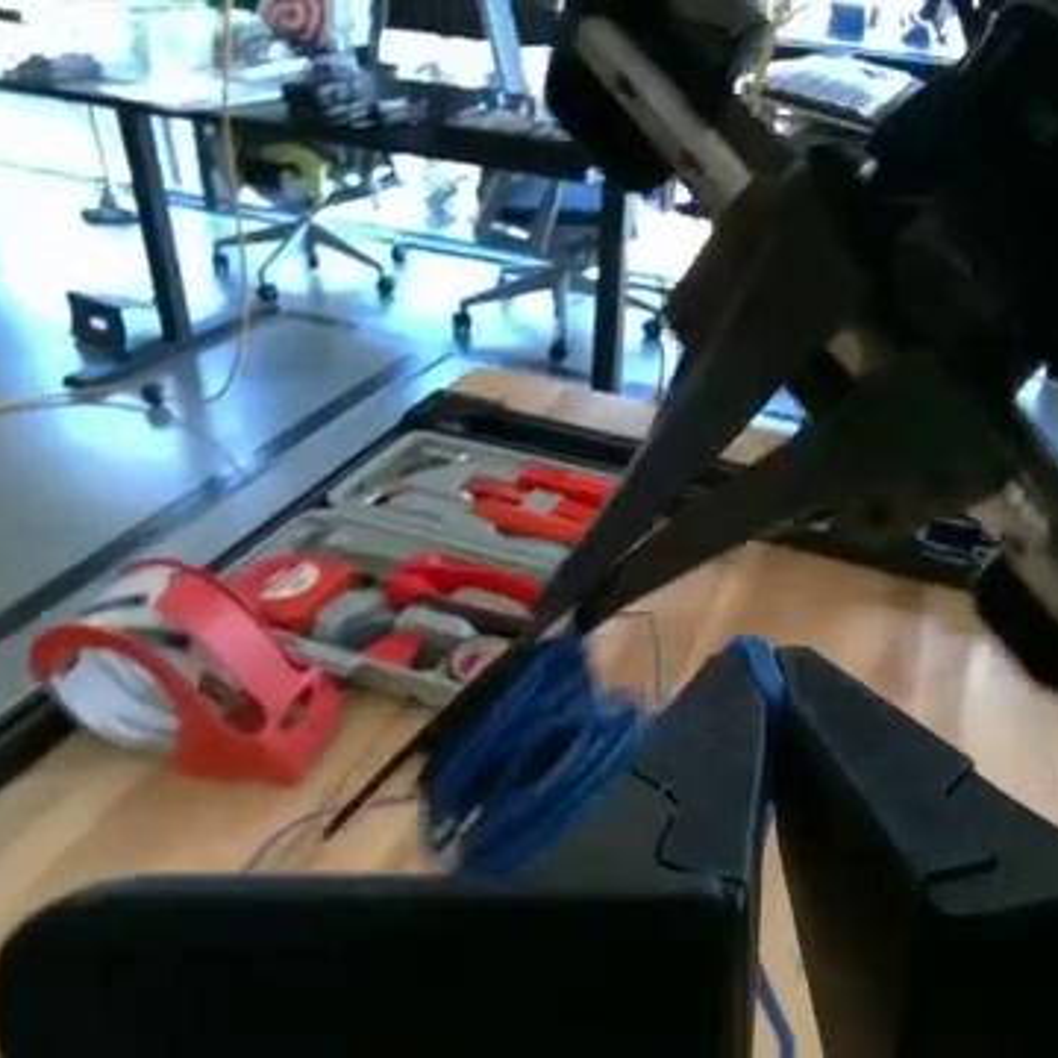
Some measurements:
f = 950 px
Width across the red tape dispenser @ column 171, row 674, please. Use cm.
12.3

